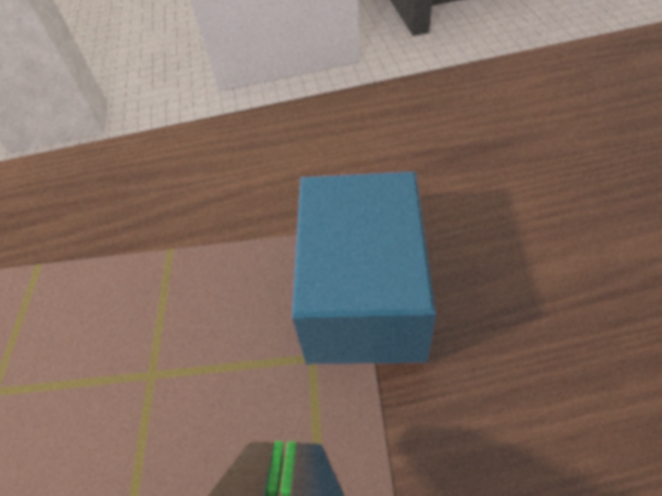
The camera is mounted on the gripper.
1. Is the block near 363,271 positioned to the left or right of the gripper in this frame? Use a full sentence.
With respect to the fingers, the block near 363,271 is located on the right.
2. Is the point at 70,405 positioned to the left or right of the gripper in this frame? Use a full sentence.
With respect to the fingers, the point at 70,405 is located on the left.
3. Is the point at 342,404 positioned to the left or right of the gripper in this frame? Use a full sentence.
With respect to the fingers, the point at 342,404 is located on the right.
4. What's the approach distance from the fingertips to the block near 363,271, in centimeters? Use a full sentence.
The gripper's remaining advance to be level with the block near 363,271 is 3.4 cm.
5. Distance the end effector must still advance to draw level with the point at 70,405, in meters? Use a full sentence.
Along the tool axis, the point at 70,405 sits beyond the tool tip by 0.043 m.
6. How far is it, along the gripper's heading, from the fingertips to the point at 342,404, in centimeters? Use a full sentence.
Looking down the gripper's axis, the fingertips are behind the point at 342,404 by 3.8 cm.
